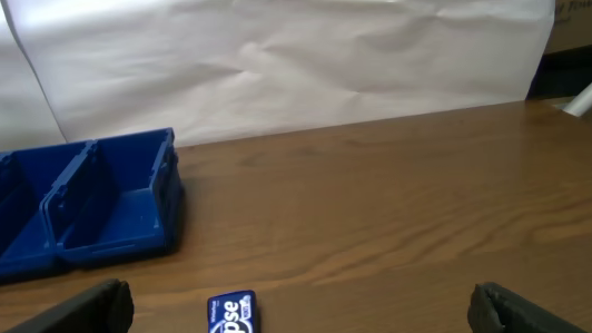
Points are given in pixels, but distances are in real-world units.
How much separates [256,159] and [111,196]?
20.0 centimetres

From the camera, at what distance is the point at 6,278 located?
355 mm

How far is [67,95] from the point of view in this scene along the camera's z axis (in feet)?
1.77

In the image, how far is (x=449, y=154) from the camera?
20.28 inches

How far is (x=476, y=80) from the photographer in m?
0.64

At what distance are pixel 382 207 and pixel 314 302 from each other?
0.507 ft

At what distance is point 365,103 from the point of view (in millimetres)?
624

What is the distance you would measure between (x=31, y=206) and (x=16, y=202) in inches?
1.11

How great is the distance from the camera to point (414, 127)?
1.991ft

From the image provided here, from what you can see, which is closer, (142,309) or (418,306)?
(418,306)

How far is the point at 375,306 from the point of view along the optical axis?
0.30m

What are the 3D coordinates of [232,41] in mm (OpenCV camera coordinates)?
(-93, -182, 536)

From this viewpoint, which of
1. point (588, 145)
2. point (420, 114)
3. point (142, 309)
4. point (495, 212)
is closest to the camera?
point (142, 309)

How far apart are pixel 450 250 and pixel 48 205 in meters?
0.38

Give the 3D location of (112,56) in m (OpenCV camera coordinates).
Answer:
(-0.259, -0.156, 0.521)

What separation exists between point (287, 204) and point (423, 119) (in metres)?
0.33

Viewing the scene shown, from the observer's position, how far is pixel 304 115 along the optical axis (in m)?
0.62

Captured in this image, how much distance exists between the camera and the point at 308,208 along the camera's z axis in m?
0.43

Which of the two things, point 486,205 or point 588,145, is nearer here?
point 486,205

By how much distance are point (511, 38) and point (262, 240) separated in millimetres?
539

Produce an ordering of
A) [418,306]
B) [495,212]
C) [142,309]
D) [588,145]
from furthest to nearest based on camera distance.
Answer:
[588,145]
[495,212]
[142,309]
[418,306]

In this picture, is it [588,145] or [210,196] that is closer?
[210,196]

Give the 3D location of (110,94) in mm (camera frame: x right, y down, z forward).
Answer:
(-275, -108, 548)
